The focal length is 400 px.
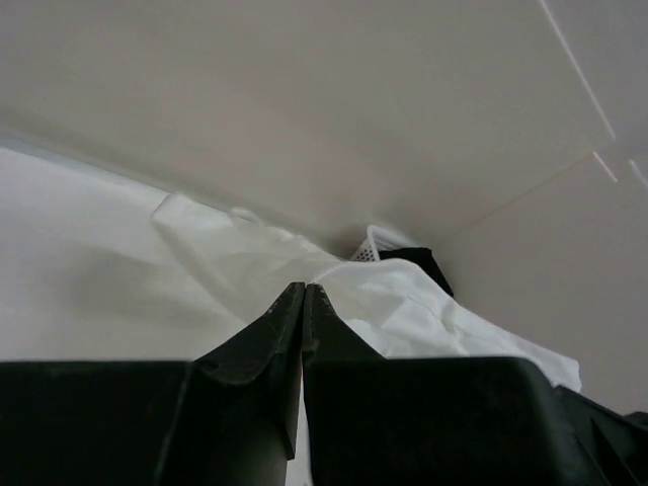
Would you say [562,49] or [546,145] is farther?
[546,145]

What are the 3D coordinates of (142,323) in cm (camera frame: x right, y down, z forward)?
(-22.0, 9.5, 49.7)

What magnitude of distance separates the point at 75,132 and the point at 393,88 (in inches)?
16.93

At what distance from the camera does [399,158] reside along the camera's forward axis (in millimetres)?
675

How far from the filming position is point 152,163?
1.920 feet

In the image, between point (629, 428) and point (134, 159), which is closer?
point (629, 428)

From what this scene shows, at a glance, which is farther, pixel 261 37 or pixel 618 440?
pixel 261 37

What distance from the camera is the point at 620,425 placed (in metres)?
0.29

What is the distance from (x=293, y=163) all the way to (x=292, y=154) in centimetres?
2.0

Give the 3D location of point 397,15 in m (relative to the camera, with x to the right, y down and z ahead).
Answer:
(0.094, -0.270, 0.454)

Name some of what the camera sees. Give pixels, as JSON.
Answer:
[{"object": "cloth", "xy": [405, 293]}]

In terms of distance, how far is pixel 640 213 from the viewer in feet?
2.26

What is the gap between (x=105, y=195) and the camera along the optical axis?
1.797 ft

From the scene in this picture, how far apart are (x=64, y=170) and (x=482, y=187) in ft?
2.38

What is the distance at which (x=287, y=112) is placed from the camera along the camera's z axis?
0.55 metres

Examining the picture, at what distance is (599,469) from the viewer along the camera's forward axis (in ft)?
0.88

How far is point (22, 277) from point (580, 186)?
918 millimetres

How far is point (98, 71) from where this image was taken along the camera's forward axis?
0.45 m
